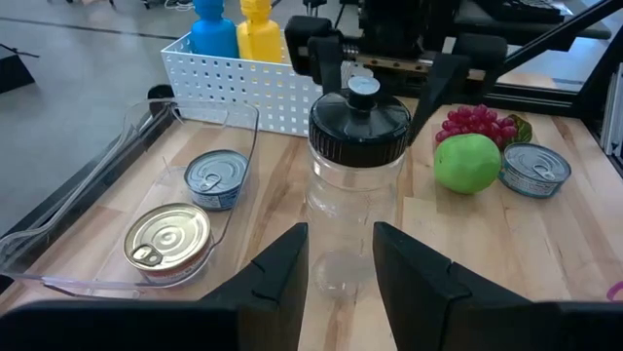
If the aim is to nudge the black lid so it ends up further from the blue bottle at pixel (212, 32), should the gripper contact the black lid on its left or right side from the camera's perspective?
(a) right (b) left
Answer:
b
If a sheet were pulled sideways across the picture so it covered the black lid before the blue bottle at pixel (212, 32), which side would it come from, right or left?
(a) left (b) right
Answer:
b
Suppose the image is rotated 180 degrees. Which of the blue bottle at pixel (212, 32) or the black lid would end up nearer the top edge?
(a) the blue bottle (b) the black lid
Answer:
b
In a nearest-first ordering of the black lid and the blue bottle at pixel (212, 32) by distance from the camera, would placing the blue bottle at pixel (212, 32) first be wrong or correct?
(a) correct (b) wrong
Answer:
b
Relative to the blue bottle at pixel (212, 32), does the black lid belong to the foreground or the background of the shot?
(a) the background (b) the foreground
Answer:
b
